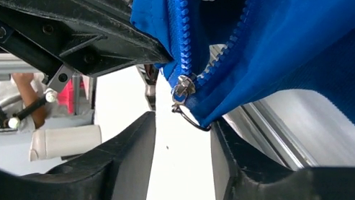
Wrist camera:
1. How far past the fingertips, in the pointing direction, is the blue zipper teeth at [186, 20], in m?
roughly 0.018m
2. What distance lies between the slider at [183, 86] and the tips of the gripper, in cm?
roughly 2.6cm
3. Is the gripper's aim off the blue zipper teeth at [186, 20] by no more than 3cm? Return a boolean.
false
